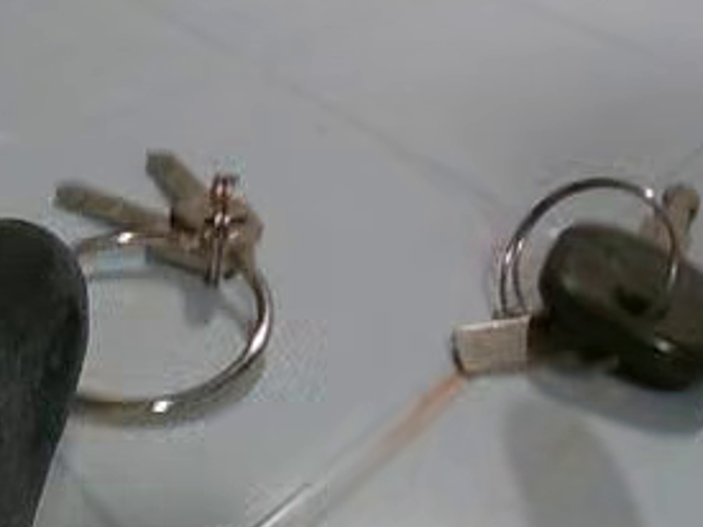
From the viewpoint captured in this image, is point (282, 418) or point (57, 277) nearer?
point (57, 277)

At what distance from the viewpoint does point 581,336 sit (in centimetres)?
17.0

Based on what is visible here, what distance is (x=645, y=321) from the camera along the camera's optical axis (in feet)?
0.550

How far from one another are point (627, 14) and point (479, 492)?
241 millimetres

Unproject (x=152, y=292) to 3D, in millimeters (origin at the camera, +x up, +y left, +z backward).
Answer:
(-5, 34, -178)

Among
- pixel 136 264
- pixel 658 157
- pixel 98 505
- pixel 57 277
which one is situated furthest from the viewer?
pixel 658 157

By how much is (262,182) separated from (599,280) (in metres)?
0.076

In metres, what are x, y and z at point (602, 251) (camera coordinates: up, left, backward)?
(0.002, -0.043, -0.179)

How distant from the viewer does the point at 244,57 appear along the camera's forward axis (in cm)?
27.7

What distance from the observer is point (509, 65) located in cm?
29.1

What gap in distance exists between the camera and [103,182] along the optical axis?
8.22 inches

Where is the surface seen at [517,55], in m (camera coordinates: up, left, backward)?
(0.061, -0.049, -0.300)

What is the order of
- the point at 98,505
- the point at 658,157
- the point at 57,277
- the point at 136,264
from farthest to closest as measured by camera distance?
the point at 658,157, the point at 136,264, the point at 98,505, the point at 57,277

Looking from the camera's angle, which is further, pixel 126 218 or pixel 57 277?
pixel 126 218

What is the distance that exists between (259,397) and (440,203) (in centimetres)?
7.4

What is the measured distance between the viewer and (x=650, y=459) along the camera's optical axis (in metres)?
0.157

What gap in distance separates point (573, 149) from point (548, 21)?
98 mm

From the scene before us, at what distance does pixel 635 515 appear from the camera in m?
0.147

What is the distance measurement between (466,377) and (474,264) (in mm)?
34

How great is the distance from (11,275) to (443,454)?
0.265 feet

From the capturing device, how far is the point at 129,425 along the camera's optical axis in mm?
151

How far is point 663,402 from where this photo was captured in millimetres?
168

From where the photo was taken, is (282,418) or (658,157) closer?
(282,418)
